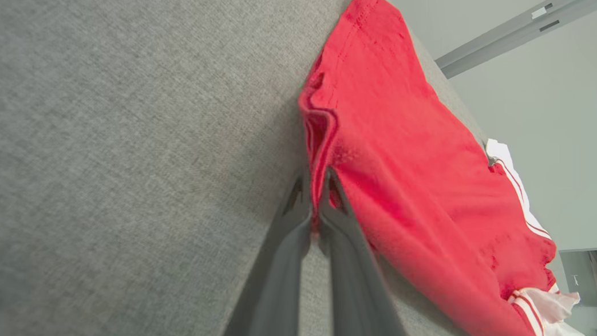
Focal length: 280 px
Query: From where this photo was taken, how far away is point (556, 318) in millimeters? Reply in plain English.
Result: Seen from the camera, point (556, 318) lies at a depth of 265 millimeters.
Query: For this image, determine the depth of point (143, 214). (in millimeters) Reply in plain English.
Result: The distance from the camera to point (143, 214) is 103 millimeters.
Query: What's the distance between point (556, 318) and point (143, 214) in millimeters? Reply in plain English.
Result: A string stretched from point (556, 318) to point (143, 214) would measure 376 millimeters.
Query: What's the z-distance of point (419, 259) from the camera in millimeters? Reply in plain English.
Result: The camera sees point (419, 259) at a depth of 166 millimeters.
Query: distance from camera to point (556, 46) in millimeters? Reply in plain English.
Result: The estimated depth of point (556, 46) from the camera is 555 millimeters.
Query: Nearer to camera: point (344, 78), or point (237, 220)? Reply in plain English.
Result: When point (344, 78) and point (237, 220) are compared by distance to the camera, the closer is point (237, 220).
